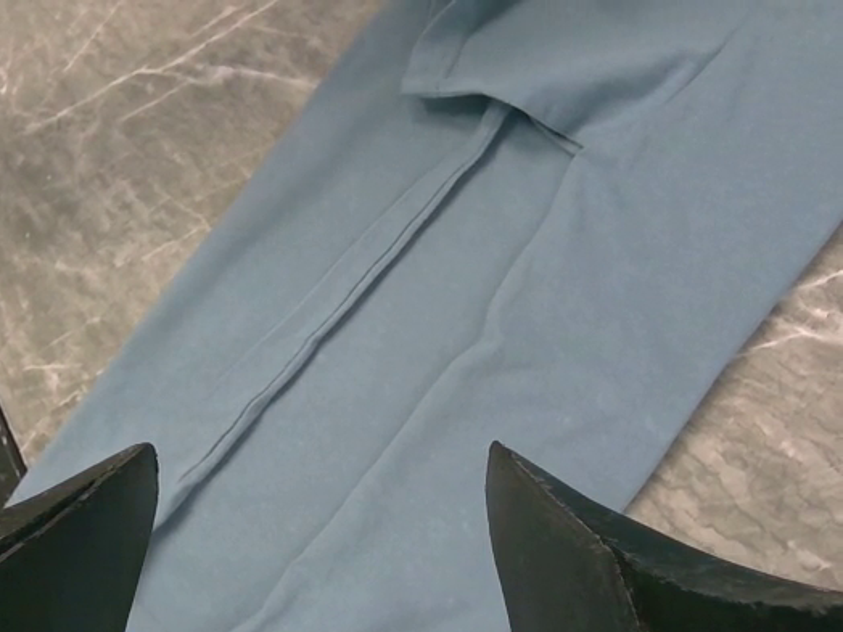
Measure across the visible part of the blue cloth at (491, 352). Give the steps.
Physical size ≈ 27.7 cm
Edges: (256, 174), (650, 472)
Size in pixels = √((650 - 256)² + (472 - 174)²) = 494 px
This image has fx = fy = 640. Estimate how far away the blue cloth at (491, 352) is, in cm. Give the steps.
Distance from the camera = focal length × physical size / size in pixels = 640 × 27.7 / 494 = 35.9 cm
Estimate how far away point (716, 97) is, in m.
0.308
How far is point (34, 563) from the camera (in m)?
0.091
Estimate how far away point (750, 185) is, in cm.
29.8
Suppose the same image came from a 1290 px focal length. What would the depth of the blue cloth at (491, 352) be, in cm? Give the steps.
Distance from the camera = focal length × physical size / size in pixels = 1290 × 27.7 / 494 = 72.3 cm
